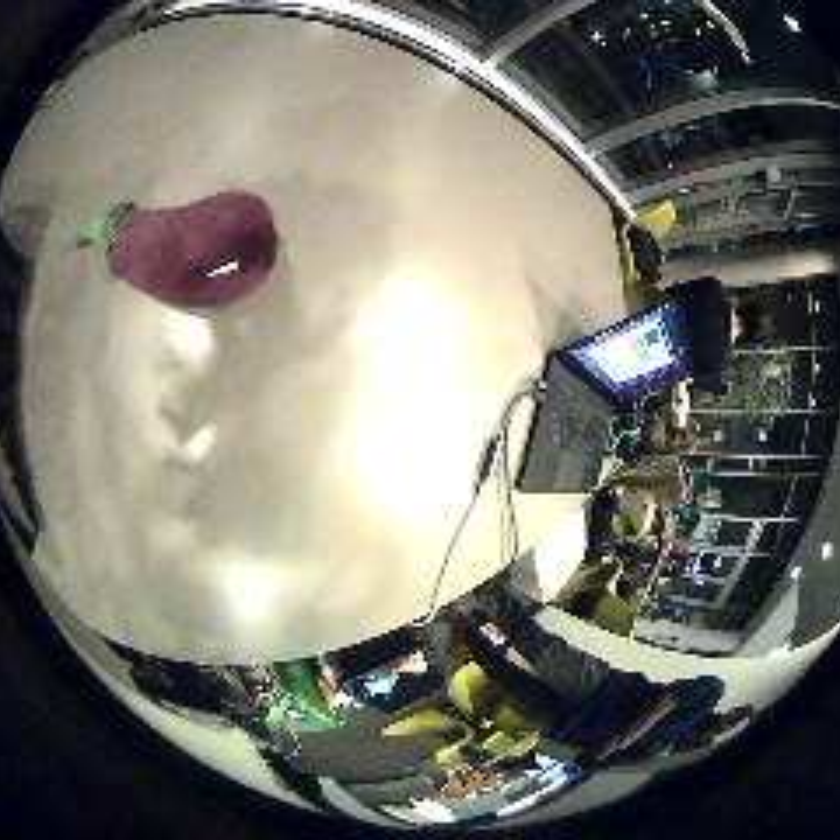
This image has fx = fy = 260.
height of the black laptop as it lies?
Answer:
19.9 cm
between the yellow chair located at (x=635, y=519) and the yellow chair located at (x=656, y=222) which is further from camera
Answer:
the yellow chair located at (x=635, y=519)
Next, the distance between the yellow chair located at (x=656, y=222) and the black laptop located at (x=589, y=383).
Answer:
190.3 cm
